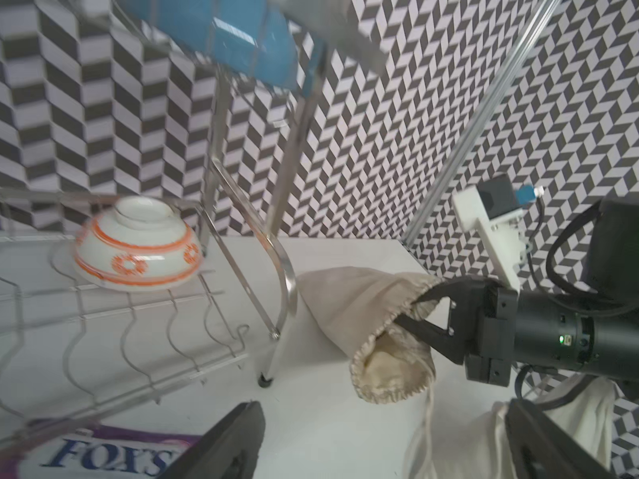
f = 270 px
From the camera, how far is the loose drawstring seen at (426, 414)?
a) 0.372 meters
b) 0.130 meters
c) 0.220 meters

a)

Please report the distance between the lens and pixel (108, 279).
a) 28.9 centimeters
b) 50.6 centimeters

a)

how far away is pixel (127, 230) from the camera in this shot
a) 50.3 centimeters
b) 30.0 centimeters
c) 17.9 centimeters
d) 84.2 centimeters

b)

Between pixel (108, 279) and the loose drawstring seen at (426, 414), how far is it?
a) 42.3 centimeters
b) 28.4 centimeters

a)

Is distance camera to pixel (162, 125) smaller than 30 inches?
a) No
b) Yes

b)

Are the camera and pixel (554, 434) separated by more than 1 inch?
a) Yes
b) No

a)

